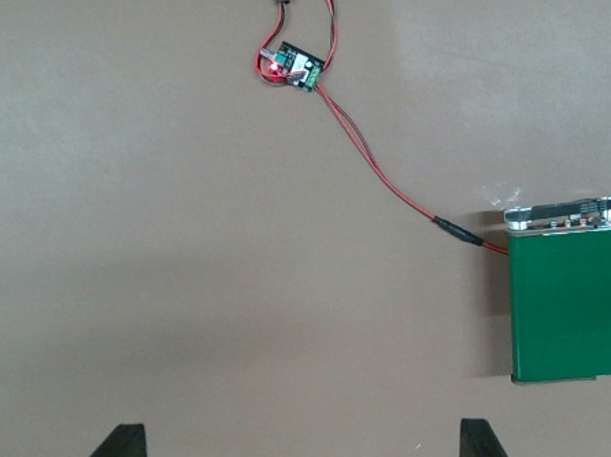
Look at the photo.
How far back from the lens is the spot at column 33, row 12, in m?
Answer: 0.571 meters
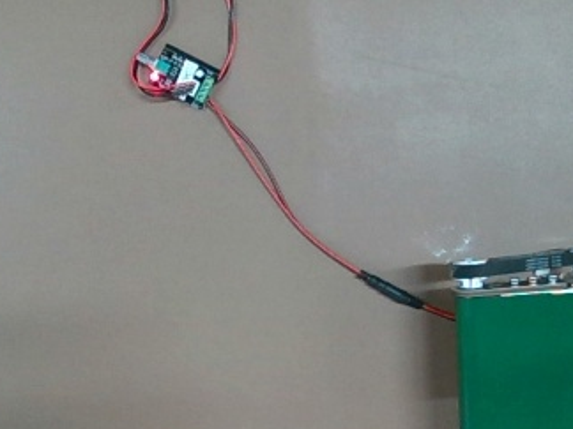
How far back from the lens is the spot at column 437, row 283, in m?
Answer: 0.586 meters
